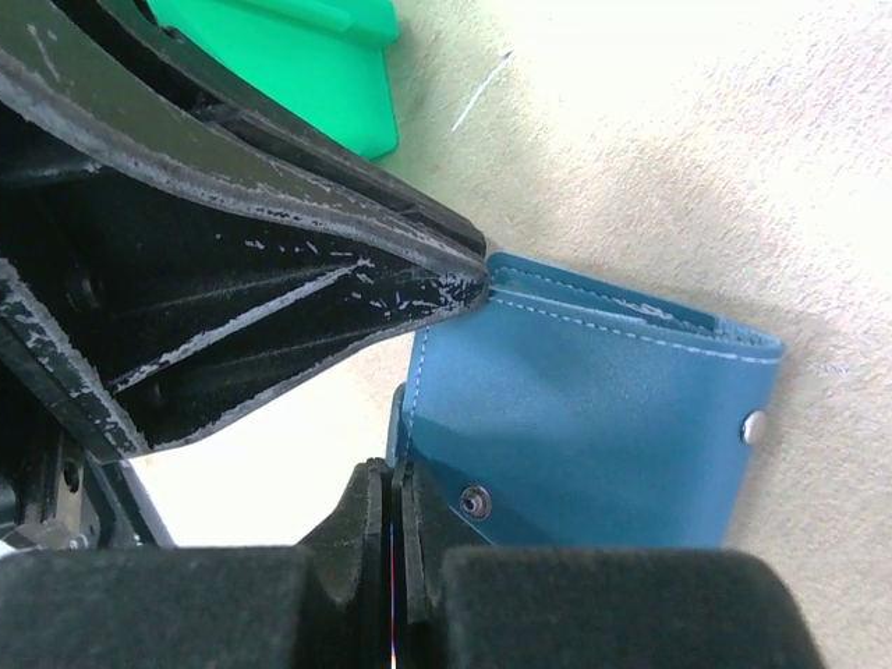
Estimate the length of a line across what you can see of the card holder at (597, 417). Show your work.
Actual size: about 7.2 cm
Opposite edges: (409, 371), (746, 471)
Apparent size = sqrt((746 - 409)^2 + (471 - 371)^2) = 352 px
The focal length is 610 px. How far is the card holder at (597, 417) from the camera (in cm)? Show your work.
Depth = focal length * actual size / apparent size = 610 * 7.2 / 352 = 12.5 cm
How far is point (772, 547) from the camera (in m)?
0.12
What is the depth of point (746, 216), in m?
0.12
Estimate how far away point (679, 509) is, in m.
0.12
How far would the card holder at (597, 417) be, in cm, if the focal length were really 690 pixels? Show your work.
Depth = focal length * actual size / apparent size = 690 * 7.2 / 352 = 14.1 cm
